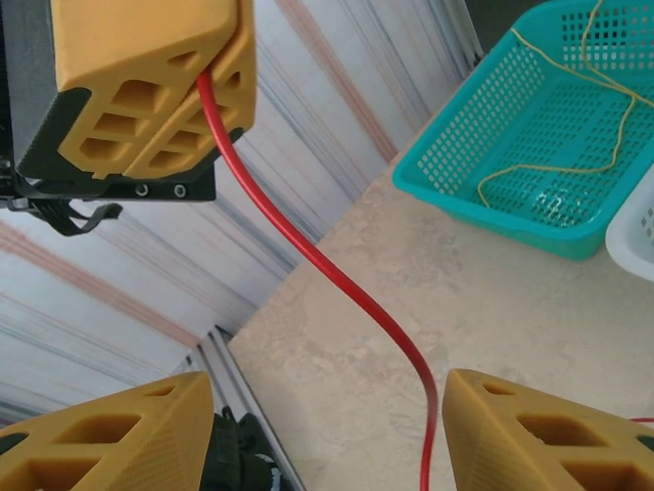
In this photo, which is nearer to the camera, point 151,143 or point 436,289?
point 151,143

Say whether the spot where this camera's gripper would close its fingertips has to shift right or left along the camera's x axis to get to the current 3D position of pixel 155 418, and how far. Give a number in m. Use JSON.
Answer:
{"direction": "left", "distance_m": 0.030}

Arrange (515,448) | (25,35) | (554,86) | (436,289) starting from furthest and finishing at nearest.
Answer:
(554,86) > (436,289) > (25,35) > (515,448)

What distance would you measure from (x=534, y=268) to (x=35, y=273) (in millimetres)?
669

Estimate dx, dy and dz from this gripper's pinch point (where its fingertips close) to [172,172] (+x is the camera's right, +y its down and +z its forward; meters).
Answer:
(-0.049, -0.056, 0.032)

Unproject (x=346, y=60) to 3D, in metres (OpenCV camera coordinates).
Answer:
(0.039, -0.314, 0.691)

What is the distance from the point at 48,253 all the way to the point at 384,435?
521 millimetres

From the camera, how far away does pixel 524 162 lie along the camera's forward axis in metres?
0.553

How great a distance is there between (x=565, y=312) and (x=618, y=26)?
380 millimetres

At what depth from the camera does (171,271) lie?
2.216 feet

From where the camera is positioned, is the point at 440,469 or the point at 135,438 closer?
the point at 135,438

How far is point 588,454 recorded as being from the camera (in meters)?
0.060

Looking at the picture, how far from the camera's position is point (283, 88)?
656 millimetres

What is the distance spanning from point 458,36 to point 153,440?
86.9 centimetres

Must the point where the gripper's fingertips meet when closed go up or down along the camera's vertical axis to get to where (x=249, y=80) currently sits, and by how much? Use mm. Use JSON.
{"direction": "up", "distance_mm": 74}

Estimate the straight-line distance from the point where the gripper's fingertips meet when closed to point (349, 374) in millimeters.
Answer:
453

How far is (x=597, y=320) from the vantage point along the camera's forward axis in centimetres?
39.5

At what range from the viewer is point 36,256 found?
567mm

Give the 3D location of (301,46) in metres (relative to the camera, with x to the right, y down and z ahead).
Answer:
(-0.036, -0.316, 0.644)

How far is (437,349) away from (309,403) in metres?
0.188

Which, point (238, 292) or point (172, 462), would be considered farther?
point (238, 292)

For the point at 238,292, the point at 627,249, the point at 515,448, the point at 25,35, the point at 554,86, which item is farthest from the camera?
the point at 238,292

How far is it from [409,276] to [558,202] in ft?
0.678

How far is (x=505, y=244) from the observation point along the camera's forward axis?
501 millimetres

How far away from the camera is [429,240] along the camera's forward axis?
1.889ft

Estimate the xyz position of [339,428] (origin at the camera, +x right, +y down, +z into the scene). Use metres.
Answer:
(0.019, 0.226, 0.490)

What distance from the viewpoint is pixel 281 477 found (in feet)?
1.578
